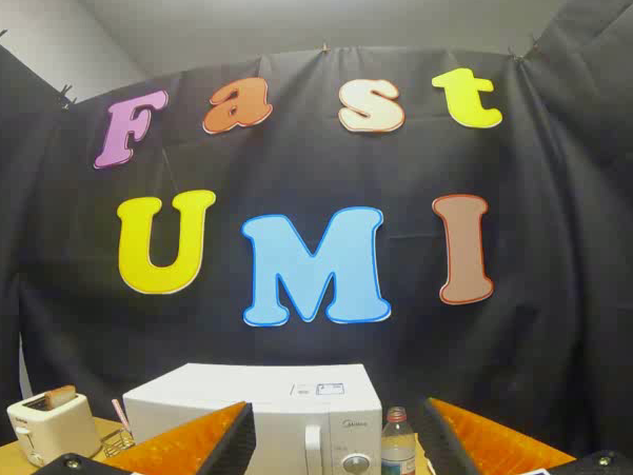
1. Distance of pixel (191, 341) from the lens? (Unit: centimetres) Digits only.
78.5
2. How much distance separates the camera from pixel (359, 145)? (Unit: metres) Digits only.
0.889
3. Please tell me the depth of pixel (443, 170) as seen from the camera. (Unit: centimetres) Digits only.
84.1
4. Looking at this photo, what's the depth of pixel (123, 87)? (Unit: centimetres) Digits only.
109.0
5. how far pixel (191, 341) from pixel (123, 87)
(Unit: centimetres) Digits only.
112.5
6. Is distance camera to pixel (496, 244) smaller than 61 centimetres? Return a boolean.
False
